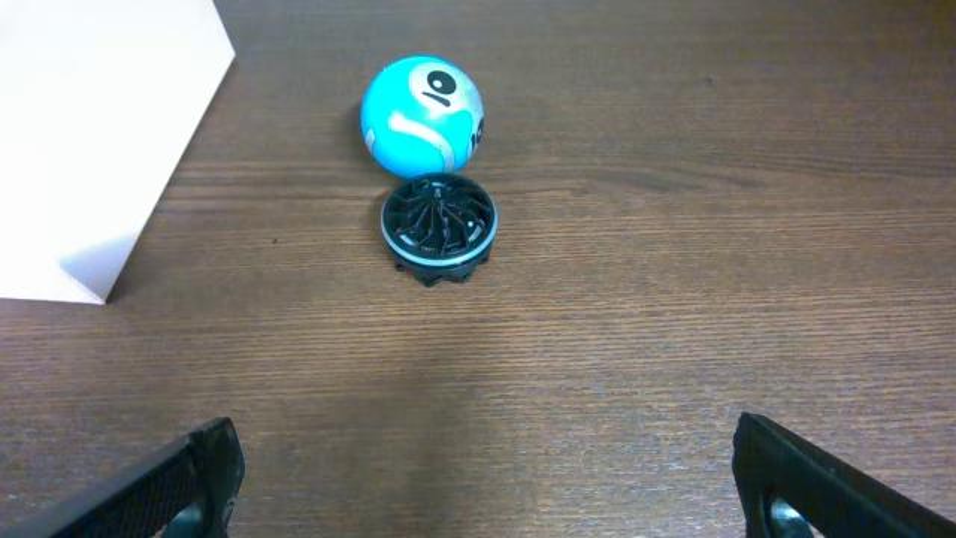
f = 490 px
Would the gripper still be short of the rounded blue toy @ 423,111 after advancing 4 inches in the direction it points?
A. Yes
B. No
A
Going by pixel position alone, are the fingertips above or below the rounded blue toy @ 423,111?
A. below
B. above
A
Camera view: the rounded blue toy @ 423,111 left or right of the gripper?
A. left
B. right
A
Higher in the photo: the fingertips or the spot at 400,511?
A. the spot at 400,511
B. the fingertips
B
